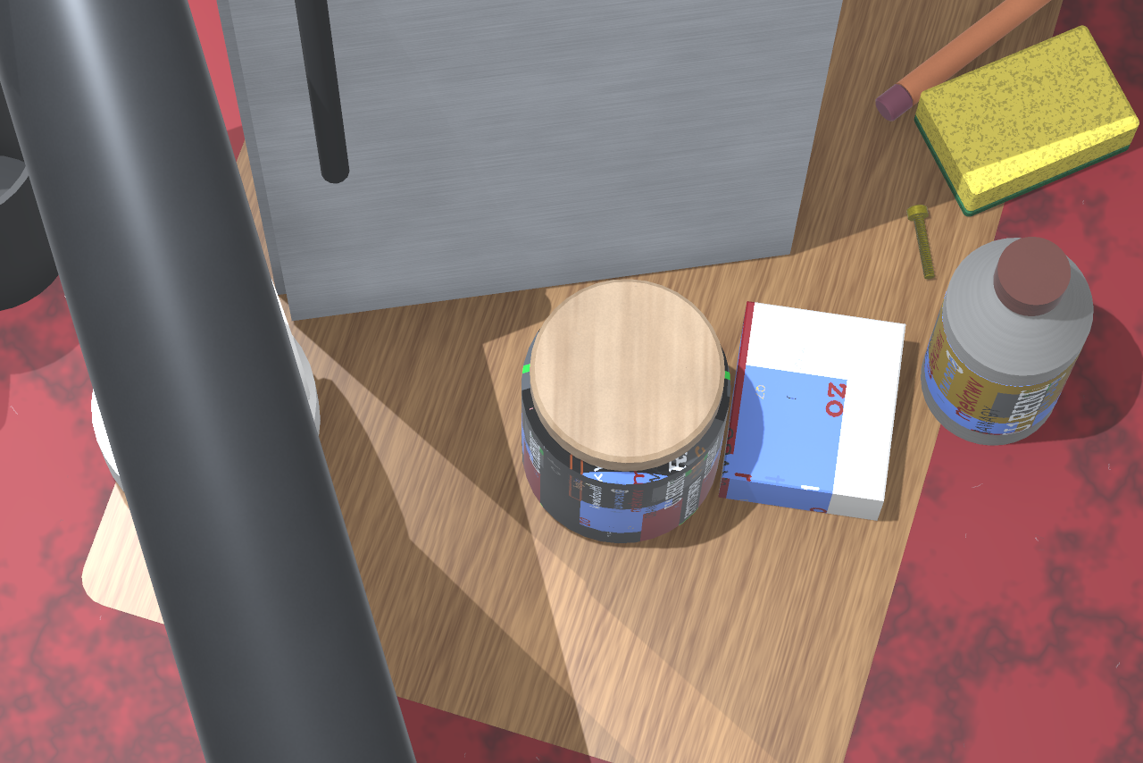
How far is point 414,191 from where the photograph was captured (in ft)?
4.339

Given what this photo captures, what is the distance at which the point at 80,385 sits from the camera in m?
1.433

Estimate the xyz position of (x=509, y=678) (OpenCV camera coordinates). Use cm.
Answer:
(-2.7, 12.8, 139.0)

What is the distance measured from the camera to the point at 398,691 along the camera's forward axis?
1.388m

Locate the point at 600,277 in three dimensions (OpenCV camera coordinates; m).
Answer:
(0.013, -0.047, 1.447)

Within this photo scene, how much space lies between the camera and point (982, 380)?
135.7 centimetres

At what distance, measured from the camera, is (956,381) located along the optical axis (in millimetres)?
1378

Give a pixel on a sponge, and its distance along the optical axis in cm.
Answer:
[1025, 121], 144.9 cm

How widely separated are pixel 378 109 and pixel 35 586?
29.8 cm

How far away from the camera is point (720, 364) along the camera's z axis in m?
1.322

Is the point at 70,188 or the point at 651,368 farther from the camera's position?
the point at 651,368

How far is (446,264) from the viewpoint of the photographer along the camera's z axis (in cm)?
140.3

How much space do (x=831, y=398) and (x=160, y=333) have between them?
0.561 meters

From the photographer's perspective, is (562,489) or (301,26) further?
(562,489)

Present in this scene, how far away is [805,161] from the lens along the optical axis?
135.4cm

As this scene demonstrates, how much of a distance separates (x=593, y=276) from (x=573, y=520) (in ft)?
0.394

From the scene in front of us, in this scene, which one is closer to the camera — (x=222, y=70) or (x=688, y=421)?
(x=688, y=421)

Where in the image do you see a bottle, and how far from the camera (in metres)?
[1005,339], 1.332 metres

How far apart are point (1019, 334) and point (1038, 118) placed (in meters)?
0.158
